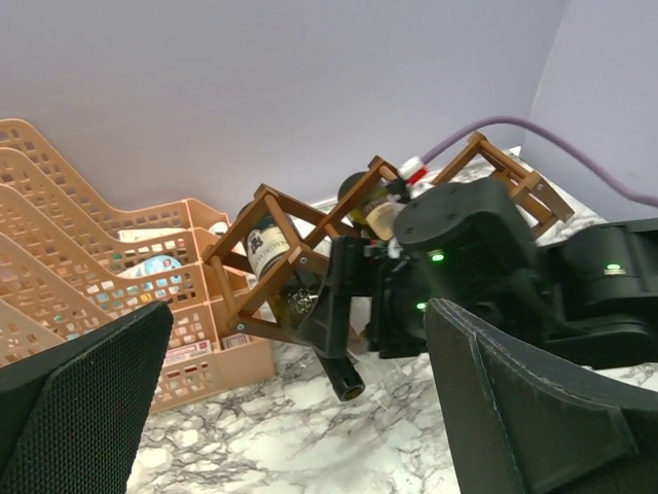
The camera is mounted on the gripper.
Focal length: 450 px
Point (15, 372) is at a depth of 8 centimeters.
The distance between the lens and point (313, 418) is 56 centimeters.
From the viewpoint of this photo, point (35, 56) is 55 centimeters away.
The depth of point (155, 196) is 74 centimeters.
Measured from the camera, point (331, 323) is 37 centimeters away.
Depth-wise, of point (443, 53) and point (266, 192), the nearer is point (266, 192).
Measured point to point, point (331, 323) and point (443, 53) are 63 centimeters apart.
